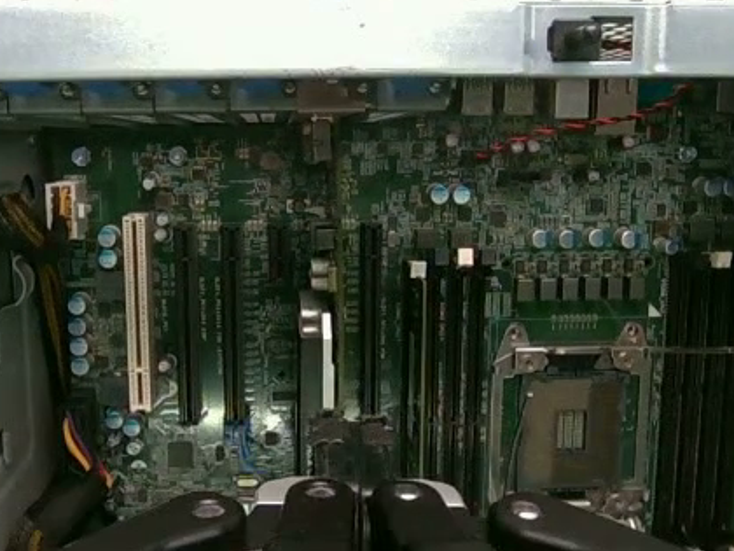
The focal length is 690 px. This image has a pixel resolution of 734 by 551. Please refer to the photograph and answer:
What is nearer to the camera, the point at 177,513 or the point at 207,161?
the point at 177,513

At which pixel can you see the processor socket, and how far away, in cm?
(574, 424), 33.5 cm

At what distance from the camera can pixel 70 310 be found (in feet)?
0.94

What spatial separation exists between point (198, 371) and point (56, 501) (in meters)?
0.08

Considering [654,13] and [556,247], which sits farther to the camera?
[556,247]

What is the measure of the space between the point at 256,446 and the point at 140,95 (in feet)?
0.61

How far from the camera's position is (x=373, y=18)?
14.7 cm

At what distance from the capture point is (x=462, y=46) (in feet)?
0.50

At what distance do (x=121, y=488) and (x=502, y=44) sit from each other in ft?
0.86

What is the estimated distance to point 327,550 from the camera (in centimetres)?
9.2

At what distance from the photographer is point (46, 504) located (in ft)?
0.81

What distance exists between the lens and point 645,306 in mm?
330

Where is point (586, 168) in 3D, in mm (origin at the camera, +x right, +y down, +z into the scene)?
(98, -48, 315)

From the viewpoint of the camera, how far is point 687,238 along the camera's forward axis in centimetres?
32.7

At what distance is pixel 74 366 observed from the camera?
0.29m

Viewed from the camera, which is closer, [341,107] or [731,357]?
[341,107]

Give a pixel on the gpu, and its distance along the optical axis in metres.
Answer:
[313,354], 0.247 metres

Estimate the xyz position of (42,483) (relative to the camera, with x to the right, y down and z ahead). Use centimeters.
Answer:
(-13.7, 8.8, 28.5)

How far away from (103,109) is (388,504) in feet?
0.43
